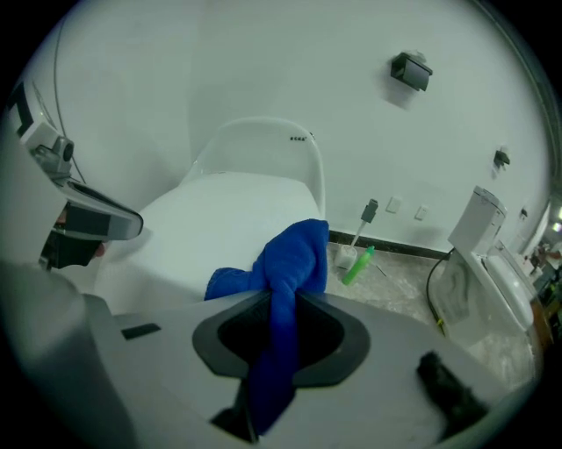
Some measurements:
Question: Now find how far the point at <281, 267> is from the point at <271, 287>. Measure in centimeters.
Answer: 1.7 centimeters

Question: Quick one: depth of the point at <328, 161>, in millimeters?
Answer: 607 millimeters.

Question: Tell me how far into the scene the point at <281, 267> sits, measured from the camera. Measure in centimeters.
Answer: Approximately 10.5 centimeters.

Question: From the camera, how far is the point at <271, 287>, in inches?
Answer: Around 3.9 inches.

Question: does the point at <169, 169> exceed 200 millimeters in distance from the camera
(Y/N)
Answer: Y.

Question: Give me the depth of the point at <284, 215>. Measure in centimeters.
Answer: About 22.1 centimeters.

